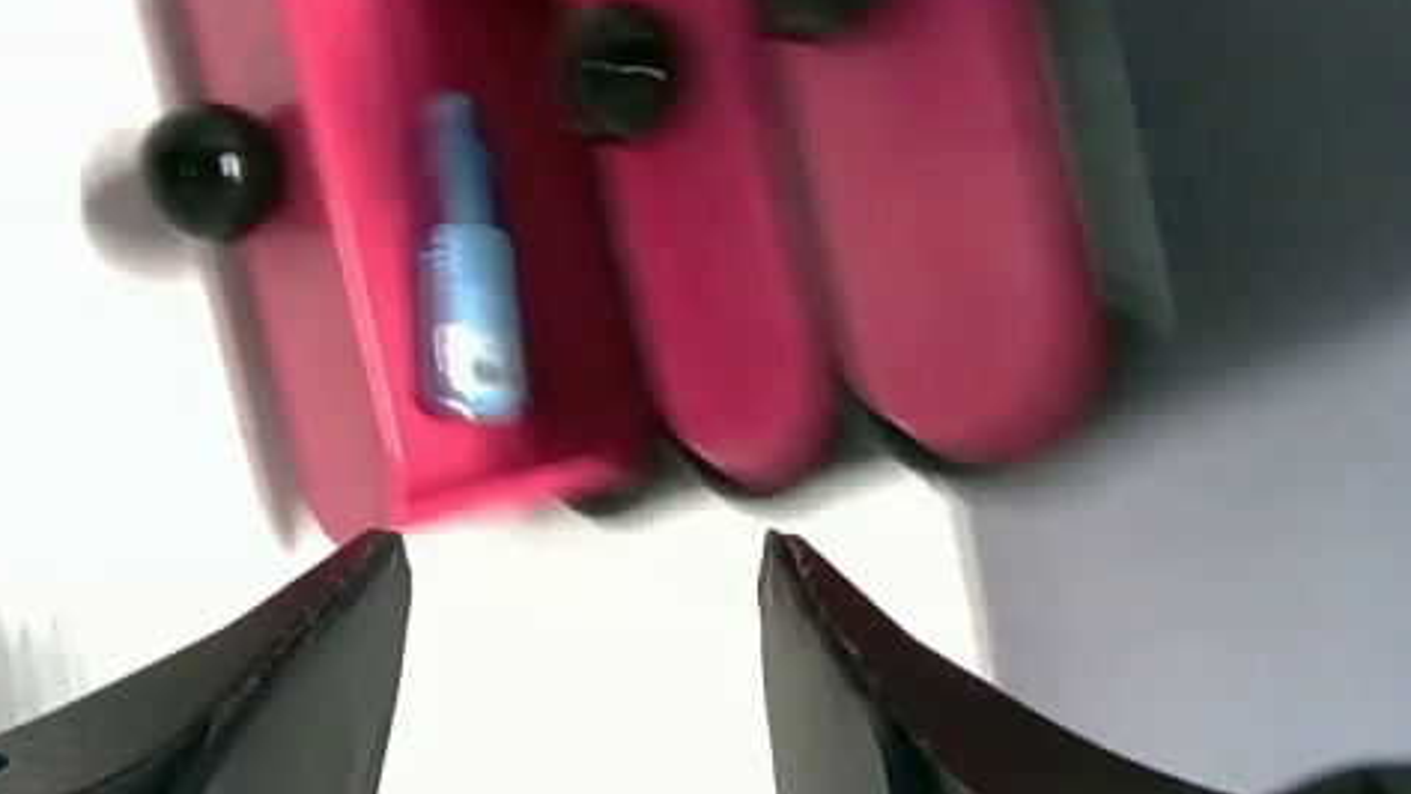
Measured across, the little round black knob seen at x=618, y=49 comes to 2.4 centimeters.
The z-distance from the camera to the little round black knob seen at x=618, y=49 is 23.7 centimeters.
